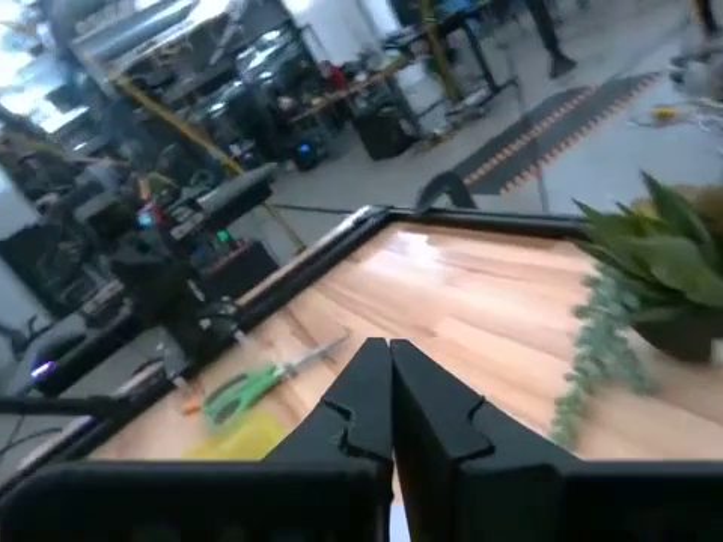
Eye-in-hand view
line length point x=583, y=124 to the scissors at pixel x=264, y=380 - 317.9 centimeters
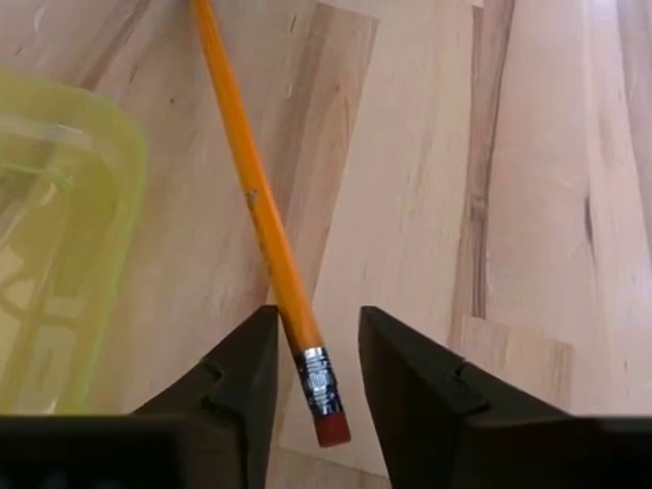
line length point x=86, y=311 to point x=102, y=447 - 9.5 centimeters
